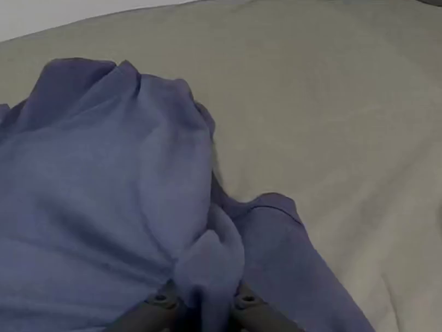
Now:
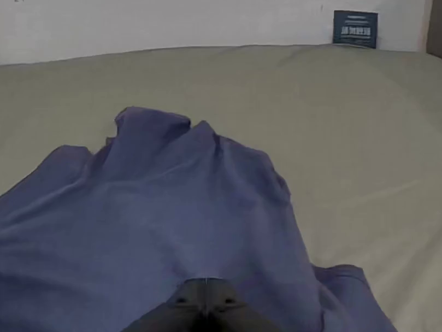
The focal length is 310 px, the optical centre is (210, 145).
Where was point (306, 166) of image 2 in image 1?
[241, 98]
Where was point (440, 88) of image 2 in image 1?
[410, 22]
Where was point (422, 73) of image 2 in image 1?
[390, 11]
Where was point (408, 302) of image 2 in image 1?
[367, 246]
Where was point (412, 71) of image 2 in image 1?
[379, 10]
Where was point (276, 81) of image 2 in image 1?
[225, 26]
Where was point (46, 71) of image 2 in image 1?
[1, 49]
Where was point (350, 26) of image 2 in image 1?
out of view
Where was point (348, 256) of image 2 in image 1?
[283, 192]
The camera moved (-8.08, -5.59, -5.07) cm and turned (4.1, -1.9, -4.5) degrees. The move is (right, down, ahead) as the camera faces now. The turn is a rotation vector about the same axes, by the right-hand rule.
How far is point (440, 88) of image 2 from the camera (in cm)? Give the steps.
In image 1: (410, 22)
Lens distortion: too large to triangulate
Depth by eye ~ 60.2 cm
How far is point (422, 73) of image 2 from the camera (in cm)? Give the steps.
In image 1: (390, 11)
Lens distortion: too large to triangulate
Depth by eye ~ 70.3 cm
